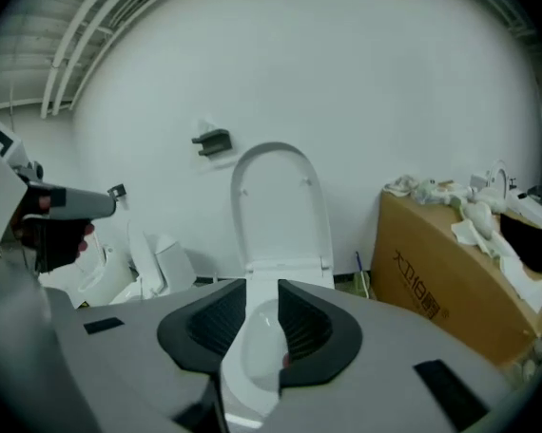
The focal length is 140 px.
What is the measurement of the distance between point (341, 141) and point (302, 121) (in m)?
0.201

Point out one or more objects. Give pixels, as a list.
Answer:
- cardboard box (474, 291)

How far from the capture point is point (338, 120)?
534 mm

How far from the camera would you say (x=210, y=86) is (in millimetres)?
534

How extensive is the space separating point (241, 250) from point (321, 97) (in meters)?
0.777

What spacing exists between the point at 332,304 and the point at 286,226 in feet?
1.666

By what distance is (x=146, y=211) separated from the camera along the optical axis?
95.3 centimetres

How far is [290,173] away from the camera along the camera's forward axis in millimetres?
525

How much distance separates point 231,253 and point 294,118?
89.9cm

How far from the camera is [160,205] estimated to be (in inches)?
35.63

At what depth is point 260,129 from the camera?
611mm

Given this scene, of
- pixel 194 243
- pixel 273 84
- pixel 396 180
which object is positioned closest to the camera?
pixel 273 84

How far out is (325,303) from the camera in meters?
0.072

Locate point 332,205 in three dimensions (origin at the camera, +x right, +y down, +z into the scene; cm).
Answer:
(32.3, -5.5, 72.3)

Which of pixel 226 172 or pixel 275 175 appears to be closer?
pixel 275 175

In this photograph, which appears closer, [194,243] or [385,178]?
[385,178]

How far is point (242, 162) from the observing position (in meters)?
0.538

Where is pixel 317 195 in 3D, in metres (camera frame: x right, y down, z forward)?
(0.170, -0.078, 0.512)
